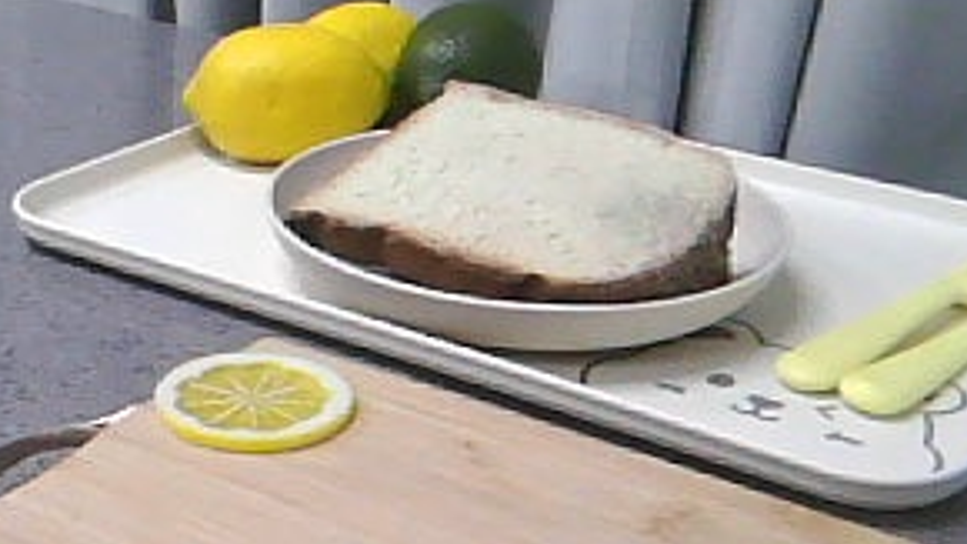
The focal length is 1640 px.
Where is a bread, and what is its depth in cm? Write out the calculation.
Location: (498, 195)
Endpoints: (352, 162), (728, 249)
Apparent size = √((728 − 352)² + (249 − 162)²) = 386 px
Real size ≈ 14.1 cm
Depth = focal length × real size ÷ apparent size = 1640 × 14.1 ÷ 386 = 59.9 cm
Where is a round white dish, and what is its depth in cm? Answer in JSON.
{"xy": [485, 322], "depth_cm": 53.9}
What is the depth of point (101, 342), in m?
0.57
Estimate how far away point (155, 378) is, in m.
0.55
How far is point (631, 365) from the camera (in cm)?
56.0
